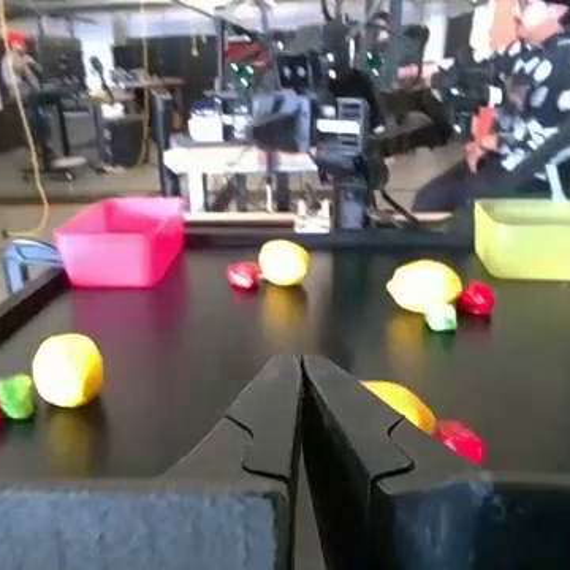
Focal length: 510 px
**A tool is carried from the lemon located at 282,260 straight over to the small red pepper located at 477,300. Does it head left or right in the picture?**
right

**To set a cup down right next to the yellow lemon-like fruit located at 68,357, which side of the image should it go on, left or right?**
left

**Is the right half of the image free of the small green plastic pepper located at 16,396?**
yes

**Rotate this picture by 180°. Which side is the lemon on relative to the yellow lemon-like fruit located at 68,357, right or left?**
left

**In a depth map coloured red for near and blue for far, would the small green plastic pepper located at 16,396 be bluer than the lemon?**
no

